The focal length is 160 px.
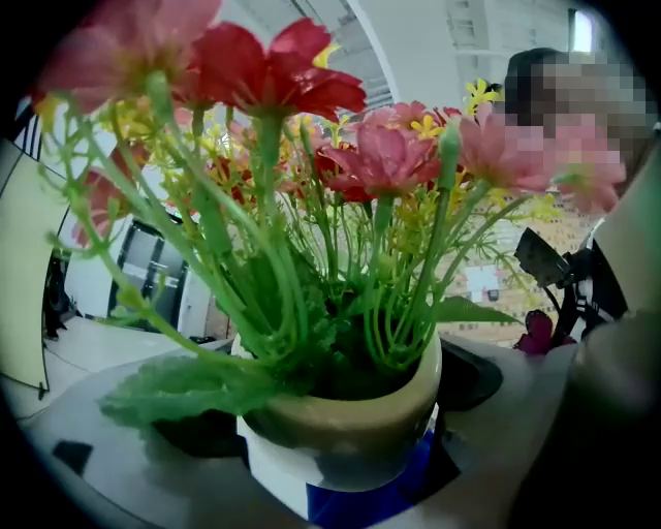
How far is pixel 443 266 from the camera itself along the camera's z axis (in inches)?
49.62

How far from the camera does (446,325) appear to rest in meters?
1.115
